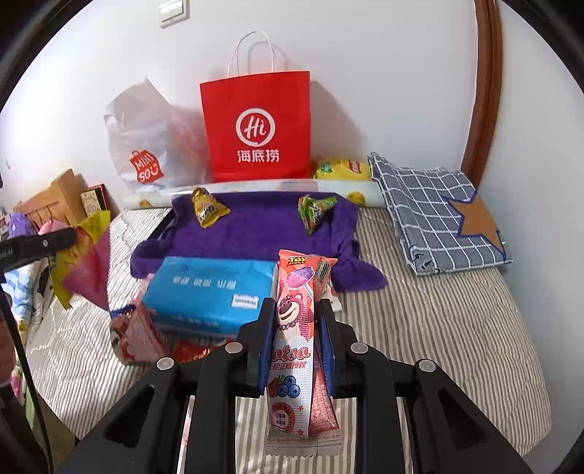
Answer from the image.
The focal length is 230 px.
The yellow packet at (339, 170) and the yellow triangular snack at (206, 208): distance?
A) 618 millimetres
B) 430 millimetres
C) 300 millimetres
C) 300 millimetres
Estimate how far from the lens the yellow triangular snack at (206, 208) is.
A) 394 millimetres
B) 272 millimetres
A) 394 millimetres
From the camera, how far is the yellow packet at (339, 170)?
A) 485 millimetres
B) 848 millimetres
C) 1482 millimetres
A) 485 millimetres
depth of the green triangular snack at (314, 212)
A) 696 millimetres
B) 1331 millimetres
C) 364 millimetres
C) 364 millimetres
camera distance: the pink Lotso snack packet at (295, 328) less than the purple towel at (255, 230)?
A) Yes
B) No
A) Yes
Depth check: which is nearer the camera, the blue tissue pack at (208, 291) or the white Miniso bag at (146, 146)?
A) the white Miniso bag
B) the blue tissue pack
B) the blue tissue pack
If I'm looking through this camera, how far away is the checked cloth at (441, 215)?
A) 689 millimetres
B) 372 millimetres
B) 372 millimetres
